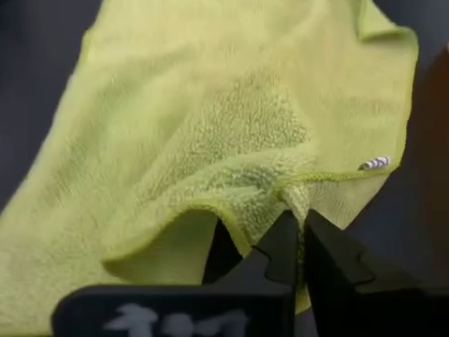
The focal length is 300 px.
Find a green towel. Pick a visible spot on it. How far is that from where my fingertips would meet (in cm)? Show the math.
Where the fingertips would meet: pixel (297, 221), depth ≈ 10.9 cm
Green towel: pixel (237, 97), depth ≈ 17.1 cm
Ahead = object depth - fingertip depth = 17.1 - 10.9 = 6.2 cm
Right of the fingertips ≈ -2.8 cm
Down from the fingertips ≈ -5.9 cm
Straight-line distance = sqrt(ahead^2 + right^2 + down^2) = sqrt(6.2^2 + (-2.8)^2 + (-5.9)^2) = 9.0 cm
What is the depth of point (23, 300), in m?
0.13
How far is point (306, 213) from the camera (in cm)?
10.1
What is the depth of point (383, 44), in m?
0.25
